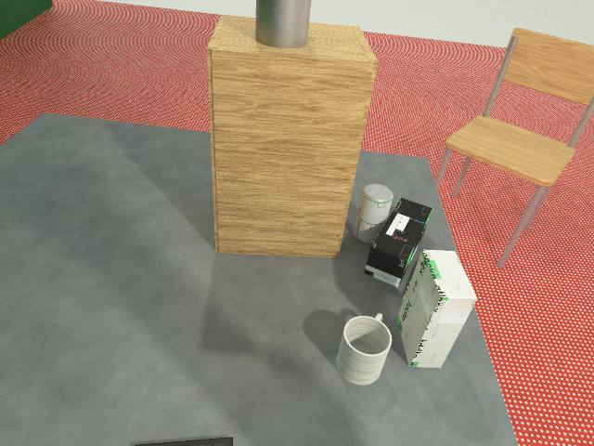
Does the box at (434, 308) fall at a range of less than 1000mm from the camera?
Yes
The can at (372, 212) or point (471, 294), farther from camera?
The can at (372, 212)
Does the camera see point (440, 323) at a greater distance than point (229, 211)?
No
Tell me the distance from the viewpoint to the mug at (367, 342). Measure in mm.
About 725mm
